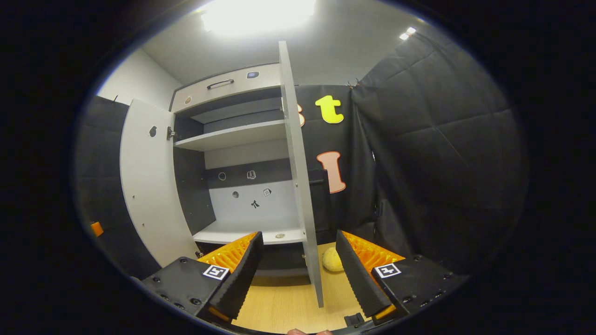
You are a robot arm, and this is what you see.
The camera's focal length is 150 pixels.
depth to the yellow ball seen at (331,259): 24 inches.
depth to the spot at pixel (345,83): 43 inches.
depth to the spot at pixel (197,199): 24 inches.
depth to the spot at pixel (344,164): 41 inches.
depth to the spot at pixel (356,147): 41 inches.
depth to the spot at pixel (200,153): 27 inches.
